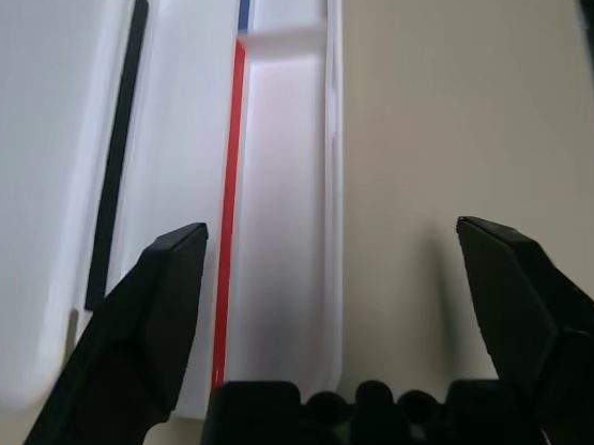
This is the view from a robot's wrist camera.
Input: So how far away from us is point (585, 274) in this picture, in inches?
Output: 5.4
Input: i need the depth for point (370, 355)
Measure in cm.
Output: 13.9
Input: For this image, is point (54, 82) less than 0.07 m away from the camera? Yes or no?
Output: no
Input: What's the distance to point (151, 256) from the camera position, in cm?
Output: 9.6
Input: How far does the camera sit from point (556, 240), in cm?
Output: 14.1
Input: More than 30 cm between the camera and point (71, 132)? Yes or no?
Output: no
